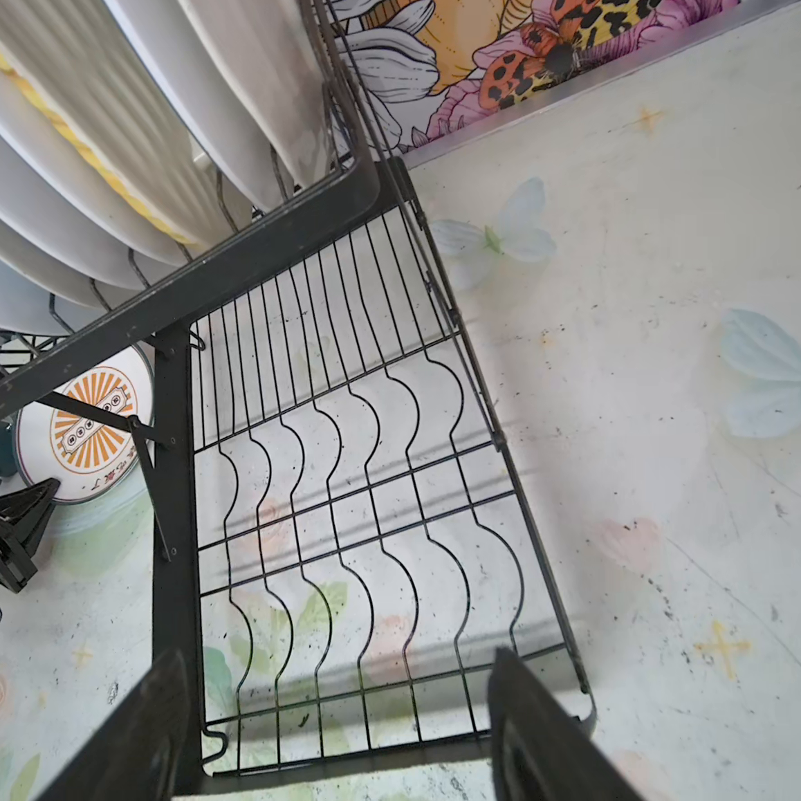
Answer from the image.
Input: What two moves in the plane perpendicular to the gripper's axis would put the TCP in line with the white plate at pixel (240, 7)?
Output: 2.5 cm to the left, then 12.4 cm up.
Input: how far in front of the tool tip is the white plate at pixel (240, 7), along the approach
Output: 10.3 cm.
